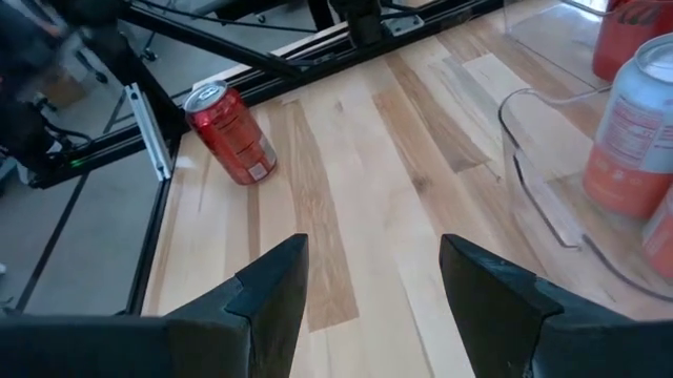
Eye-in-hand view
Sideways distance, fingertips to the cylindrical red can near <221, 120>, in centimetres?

14.0 cm to the left

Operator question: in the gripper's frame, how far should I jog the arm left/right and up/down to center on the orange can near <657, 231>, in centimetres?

19.9 cm to the right, then 4.8 cm down

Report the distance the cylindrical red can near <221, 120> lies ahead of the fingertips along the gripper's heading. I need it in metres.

0.274 m

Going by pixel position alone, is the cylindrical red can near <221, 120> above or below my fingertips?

above

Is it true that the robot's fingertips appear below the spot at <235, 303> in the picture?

no

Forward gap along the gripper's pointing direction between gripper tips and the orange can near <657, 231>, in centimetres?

10.6 cm

